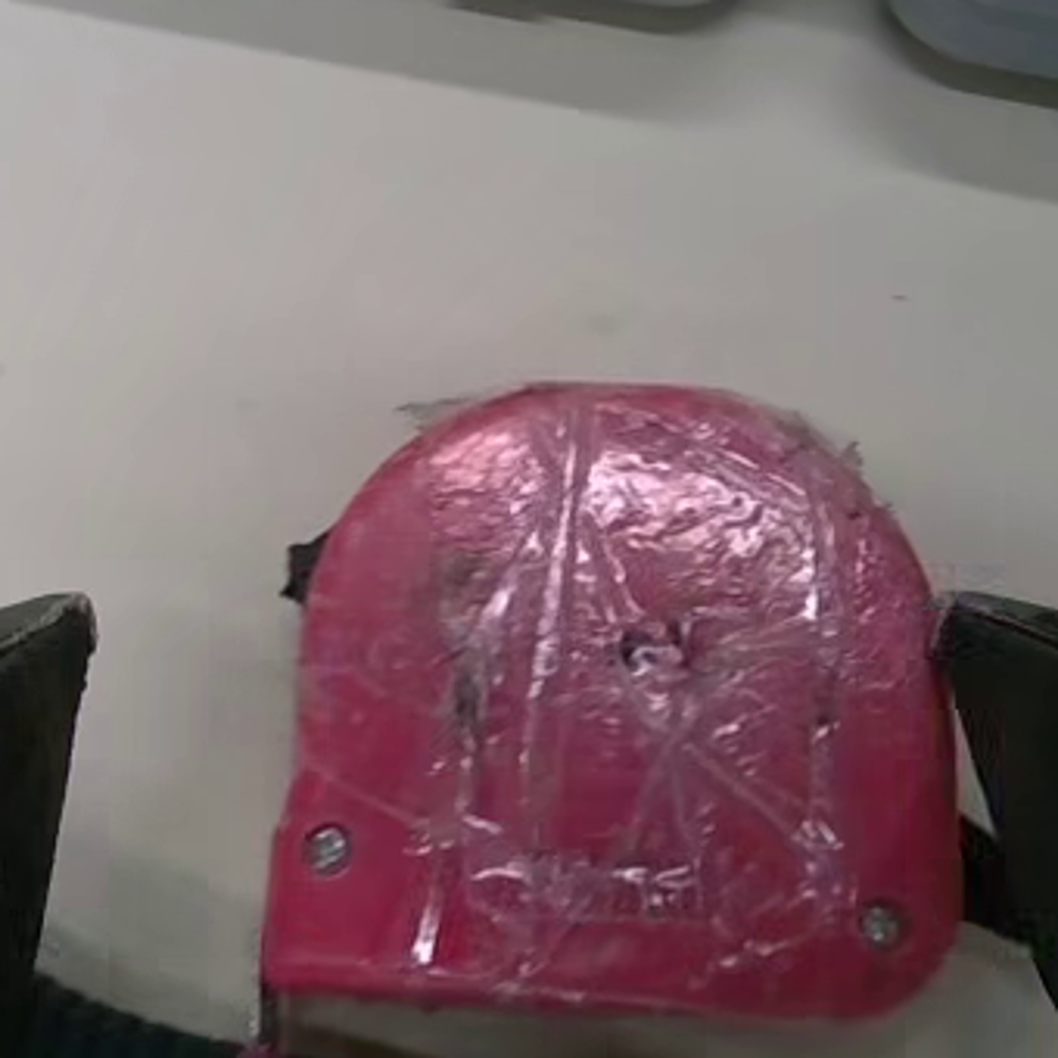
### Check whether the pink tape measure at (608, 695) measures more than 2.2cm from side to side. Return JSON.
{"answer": true}

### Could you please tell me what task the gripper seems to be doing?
Grasping a tape measure

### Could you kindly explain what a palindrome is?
A palindrome is a word or phrase that reads the same forwards and backwards, such as "level".

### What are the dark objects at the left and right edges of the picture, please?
The gripper's fingers

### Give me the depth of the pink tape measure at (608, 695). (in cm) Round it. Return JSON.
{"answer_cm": 10}

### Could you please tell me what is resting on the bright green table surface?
The surface is actually a pale off-white or grey rather than bright green, and a pinkish-red tape measure is on it.

